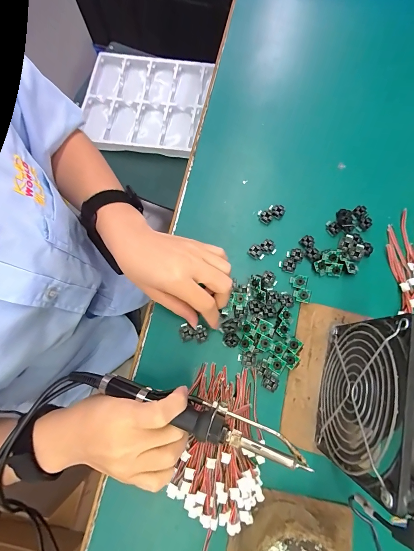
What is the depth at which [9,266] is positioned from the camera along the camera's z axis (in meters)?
0.225

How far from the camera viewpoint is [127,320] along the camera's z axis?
0.421m

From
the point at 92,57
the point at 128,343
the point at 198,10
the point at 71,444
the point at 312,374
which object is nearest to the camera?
the point at 71,444

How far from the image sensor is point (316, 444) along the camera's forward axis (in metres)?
0.266

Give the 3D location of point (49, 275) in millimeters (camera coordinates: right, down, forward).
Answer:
(-146, 0, 254)

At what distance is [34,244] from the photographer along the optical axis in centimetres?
23.7

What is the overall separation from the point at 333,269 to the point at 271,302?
3.18 inches

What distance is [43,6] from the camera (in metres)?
0.865

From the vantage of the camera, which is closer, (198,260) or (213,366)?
(198,260)

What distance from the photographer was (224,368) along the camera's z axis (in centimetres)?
28.6

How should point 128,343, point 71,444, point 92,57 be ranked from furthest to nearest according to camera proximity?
point 92,57
point 128,343
point 71,444

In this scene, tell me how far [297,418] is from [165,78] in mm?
851

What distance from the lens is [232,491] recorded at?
23.2cm

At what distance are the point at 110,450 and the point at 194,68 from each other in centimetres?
85.3

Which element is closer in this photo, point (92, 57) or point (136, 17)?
point (136, 17)

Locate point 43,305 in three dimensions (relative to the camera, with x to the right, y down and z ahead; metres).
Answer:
(-0.156, 0.029, 0.261)

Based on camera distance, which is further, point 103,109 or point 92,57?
point 92,57

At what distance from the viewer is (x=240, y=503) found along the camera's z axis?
23.3 cm

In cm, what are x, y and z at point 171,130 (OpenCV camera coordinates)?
(-8.9, -36.4, 68.9)

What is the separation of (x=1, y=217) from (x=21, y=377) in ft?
0.841

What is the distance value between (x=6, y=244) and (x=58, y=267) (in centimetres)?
5.0

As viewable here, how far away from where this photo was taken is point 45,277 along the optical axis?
25.1cm

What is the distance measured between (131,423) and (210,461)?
8.5cm
